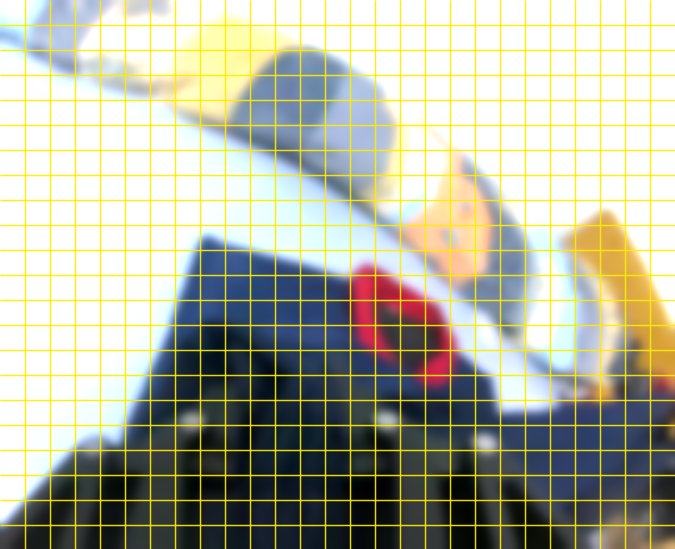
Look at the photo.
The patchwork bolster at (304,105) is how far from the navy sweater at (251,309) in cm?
27.8 centimeters
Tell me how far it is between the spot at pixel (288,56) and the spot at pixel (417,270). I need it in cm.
38.5 centimeters
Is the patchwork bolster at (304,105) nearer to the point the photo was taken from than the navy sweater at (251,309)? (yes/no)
no
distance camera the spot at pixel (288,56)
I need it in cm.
40.1 centimeters
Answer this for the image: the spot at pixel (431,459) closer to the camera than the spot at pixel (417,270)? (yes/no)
yes
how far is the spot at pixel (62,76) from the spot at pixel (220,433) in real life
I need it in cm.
55.2 centimeters
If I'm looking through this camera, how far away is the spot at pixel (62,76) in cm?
29.4 centimeters
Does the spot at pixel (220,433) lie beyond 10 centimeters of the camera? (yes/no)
no
